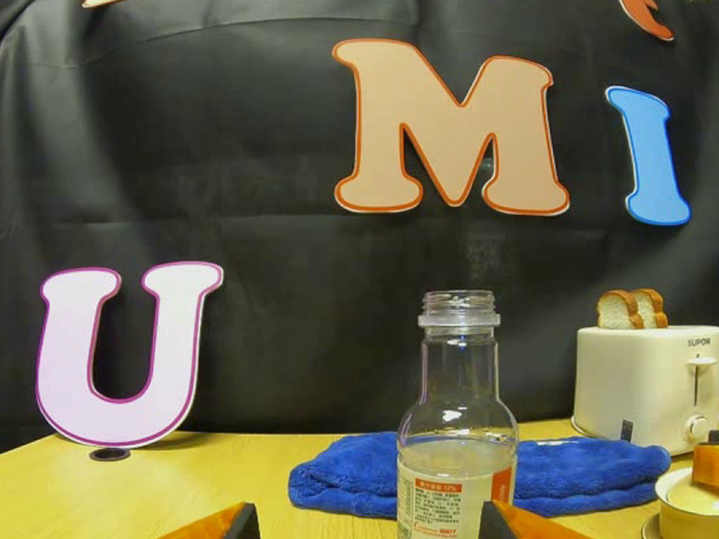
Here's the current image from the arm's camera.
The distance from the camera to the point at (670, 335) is 32.7 cm.
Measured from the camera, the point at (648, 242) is 55.9 cm away.
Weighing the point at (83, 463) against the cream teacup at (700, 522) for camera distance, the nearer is the cream teacup at (700, 522).
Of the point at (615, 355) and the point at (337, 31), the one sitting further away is the point at (337, 31).
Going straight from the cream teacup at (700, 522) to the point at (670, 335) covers 23.3 cm.
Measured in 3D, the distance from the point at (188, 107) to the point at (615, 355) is 67.7 cm.
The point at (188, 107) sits 56.6 cm from the camera.
